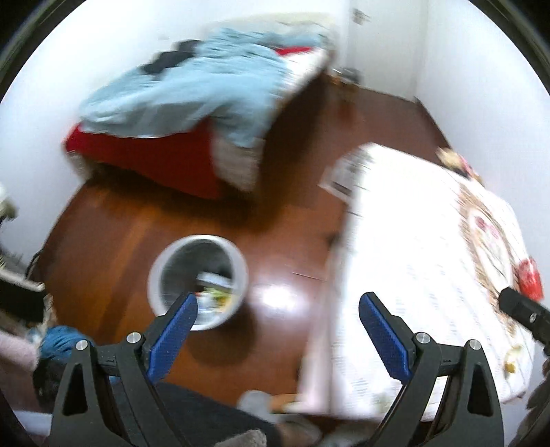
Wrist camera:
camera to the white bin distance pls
24.3 in
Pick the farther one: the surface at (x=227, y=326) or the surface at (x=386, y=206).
The surface at (x=227, y=326)
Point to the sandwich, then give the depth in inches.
Not in this picture
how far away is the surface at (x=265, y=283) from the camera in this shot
28.9 in
